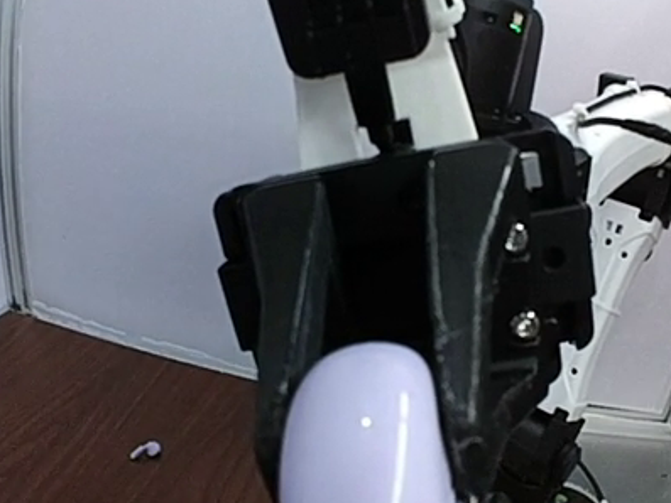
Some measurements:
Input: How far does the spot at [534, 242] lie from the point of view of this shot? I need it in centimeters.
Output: 13.4 cm
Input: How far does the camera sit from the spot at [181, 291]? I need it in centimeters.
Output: 77.2 cm
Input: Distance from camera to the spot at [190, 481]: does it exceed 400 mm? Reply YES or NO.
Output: YES
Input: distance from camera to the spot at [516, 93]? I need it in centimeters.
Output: 21.1 cm
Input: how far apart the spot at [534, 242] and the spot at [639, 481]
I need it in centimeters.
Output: 59.6 cm
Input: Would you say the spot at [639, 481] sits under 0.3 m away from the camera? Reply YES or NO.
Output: NO
